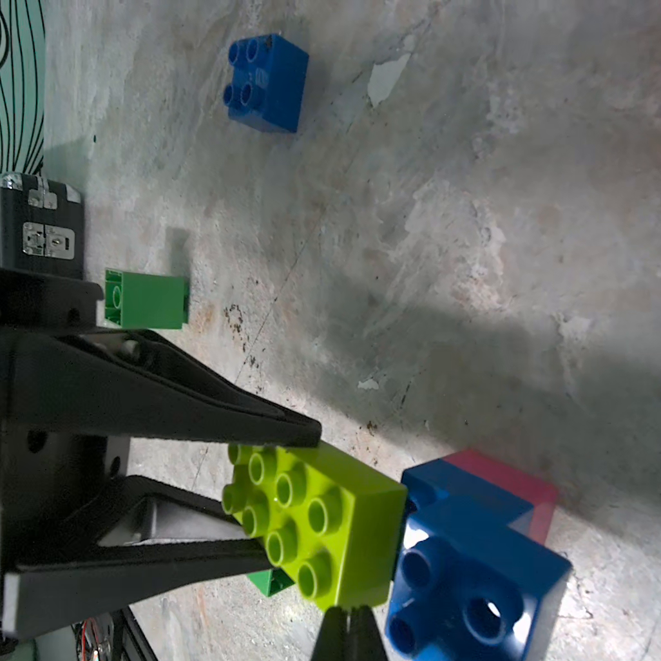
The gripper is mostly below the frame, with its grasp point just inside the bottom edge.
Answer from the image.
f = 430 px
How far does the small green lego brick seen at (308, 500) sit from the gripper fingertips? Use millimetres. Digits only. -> 31
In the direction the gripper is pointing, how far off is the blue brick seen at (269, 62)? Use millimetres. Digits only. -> 168
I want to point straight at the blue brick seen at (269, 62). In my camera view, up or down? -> up
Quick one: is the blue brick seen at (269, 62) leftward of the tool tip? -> yes
